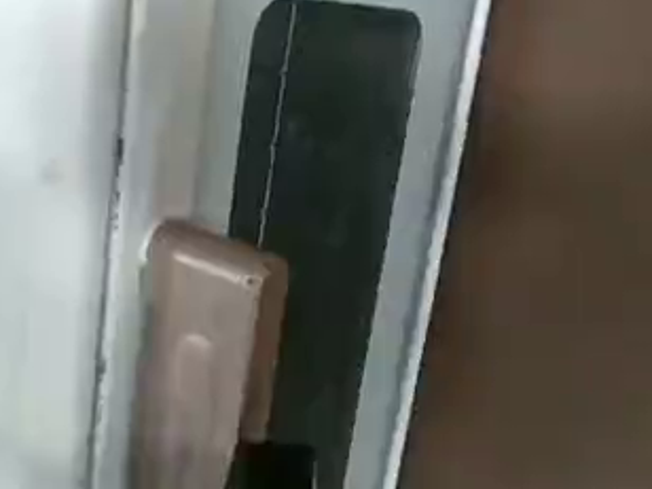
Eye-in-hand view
**Question:** What's the distance to the spot at (70,280) from the camera position?
**Answer:** It's about 0.159 m away.

**Question:** How far into the scene is the spot at (153,430), counting from the camera?
**Answer:** 0.173 m, roughly.

**Question:** The spot at (28,53) from the spot at (261,318), distance?
**Answer:** It's about 0.067 m.

**Question:** Give me the depth of the spot at (261,318).
**Answer:** The camera is 0.155 m from the spot at (261,318).

**Question:** Which sits in front relative to the camera, the spot at (263,106) or the spot at (456,454)?
**Answer:** Pretty sure it's the spot at (263,106).

**Question:** Please report the distance between the lens and the spot at (28,53).
**Answer:** Its depth is about 0.153 m.

